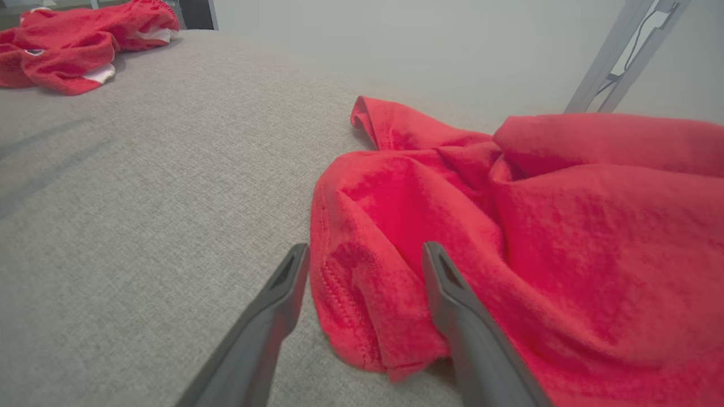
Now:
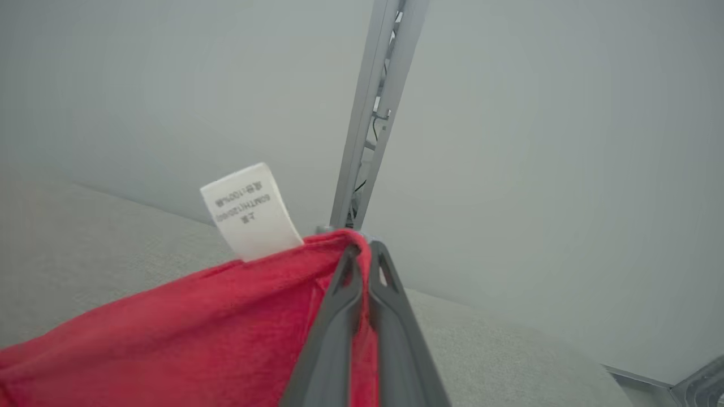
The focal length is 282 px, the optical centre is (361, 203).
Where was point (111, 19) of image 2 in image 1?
out of view
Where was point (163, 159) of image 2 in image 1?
[378, 77]
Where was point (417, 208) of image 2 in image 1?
hidden
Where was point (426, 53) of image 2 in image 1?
out of view
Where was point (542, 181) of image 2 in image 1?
out of view
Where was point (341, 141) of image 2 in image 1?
[586, 54]
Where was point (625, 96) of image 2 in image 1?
out of view
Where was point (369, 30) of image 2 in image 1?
out of view
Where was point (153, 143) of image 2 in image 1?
[373, 61]
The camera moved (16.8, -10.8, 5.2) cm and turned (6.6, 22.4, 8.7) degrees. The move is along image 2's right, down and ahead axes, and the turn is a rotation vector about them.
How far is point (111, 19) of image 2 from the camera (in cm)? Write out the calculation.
Match in image 1: out of view, so can't triangulate
Estimated depth ≈ 46.8 cm
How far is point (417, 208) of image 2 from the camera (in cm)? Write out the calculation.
Match in image 1: hidden, so can't triangulate
Estimated depth ≈ 57.2 cm
